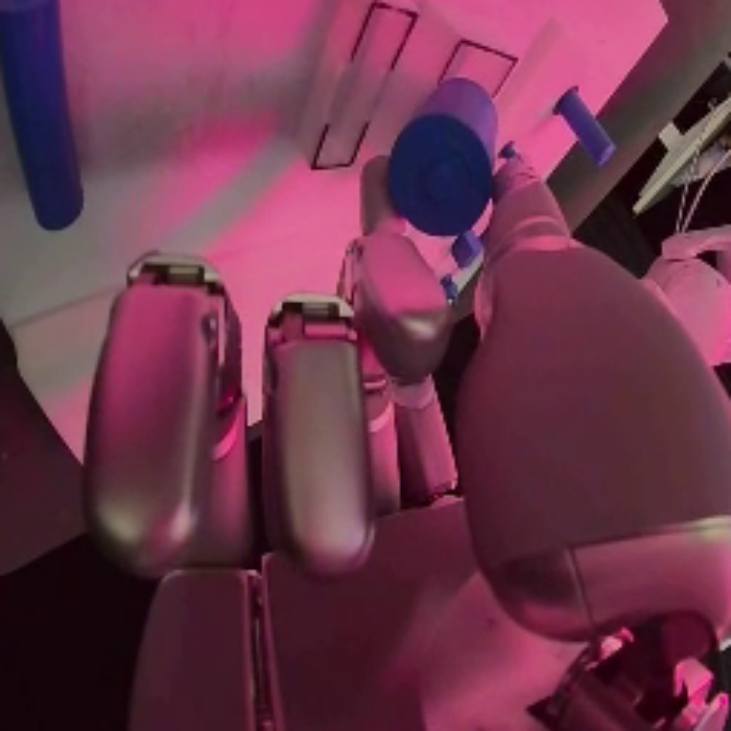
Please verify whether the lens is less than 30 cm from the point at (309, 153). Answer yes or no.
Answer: yes
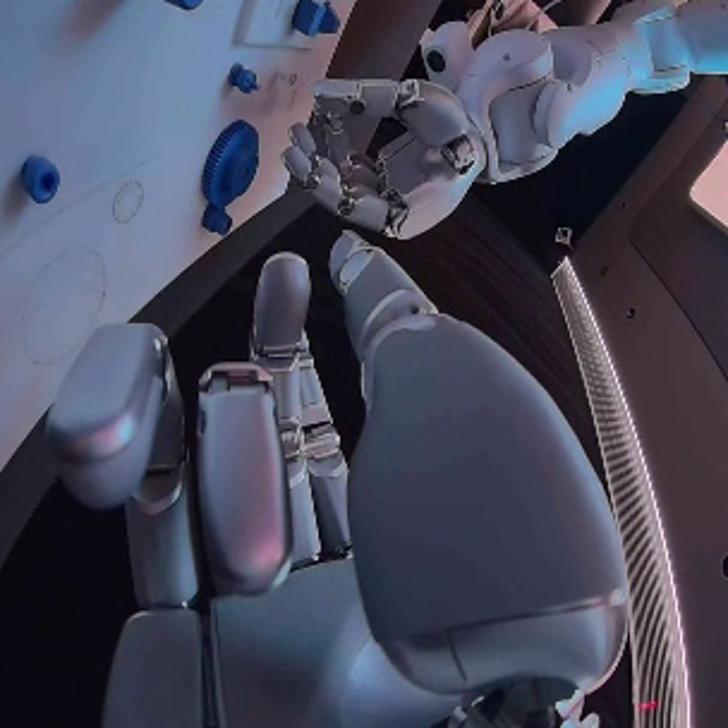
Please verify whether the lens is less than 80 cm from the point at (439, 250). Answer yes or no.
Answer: no
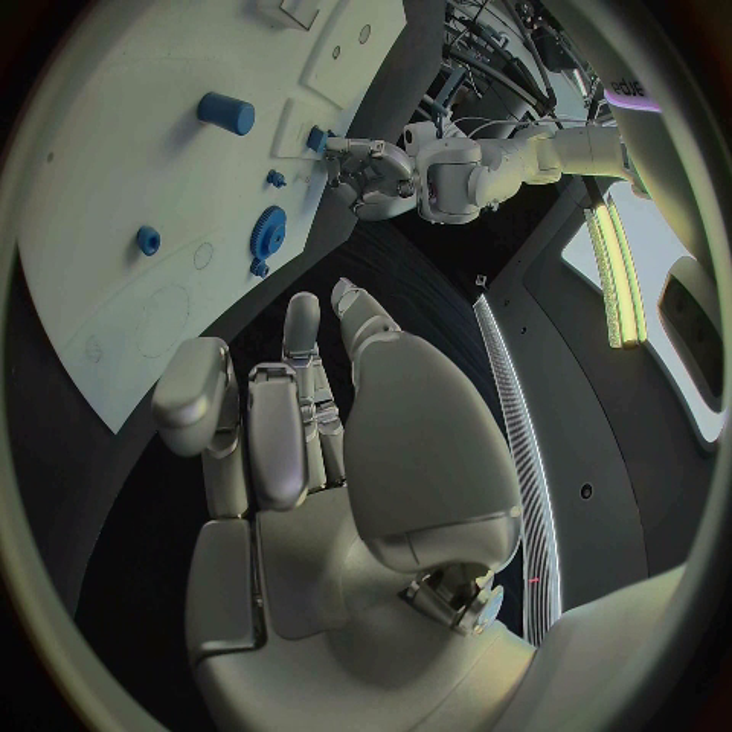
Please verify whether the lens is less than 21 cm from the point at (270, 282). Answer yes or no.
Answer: no
